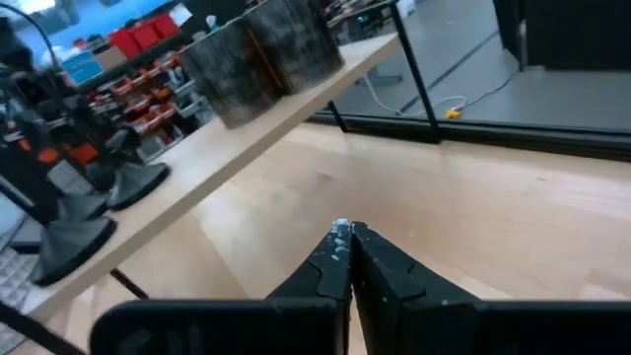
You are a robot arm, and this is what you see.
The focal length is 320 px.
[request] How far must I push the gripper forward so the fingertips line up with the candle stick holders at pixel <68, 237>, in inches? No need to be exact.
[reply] about 5 inches
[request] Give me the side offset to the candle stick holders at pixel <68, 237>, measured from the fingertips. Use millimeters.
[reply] 200 millimeters left
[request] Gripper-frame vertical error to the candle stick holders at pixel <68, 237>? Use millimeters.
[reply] 70 millimeters down
